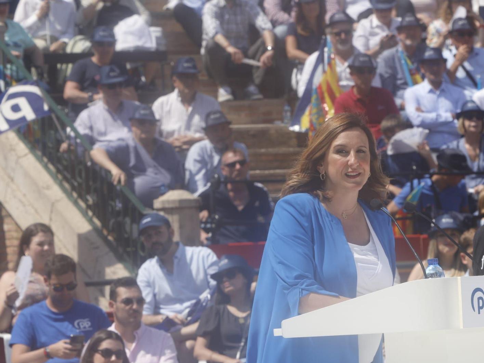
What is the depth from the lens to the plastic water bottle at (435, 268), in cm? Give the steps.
Opposite edges: (435, 258), (435, 278)
True span across the line of sight ≈ 6.7 cm
Span in the image = 278 - 258 = 20 px
Focal length ≈ 1970 px
Distance = focal length · true span / span in the image = 1970 · 6.7 / 20 = 660.0 cm
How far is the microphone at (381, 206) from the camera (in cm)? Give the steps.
Opposite edges: (372, 199), (425, 270)
True span across the line of sight ≈ 34.3 cm
Span in the image = √((425 - 372)² + (270 - 199)²) = 89 px
Distance = focal length · true span / span in the image = 1970 · 34.3 / 89 = 759.2 cm
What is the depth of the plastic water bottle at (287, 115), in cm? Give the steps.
Opposite edges: (287, 103), (284, 124)
True span across the line of sight ≈ 26.0 cm
Span in the image = √((287 - 284)² + (124 - 103)²) = 21 px
Distance = focal length · true span / span in the image = 1970 · 26.0 / 21 = 2439.0 cm
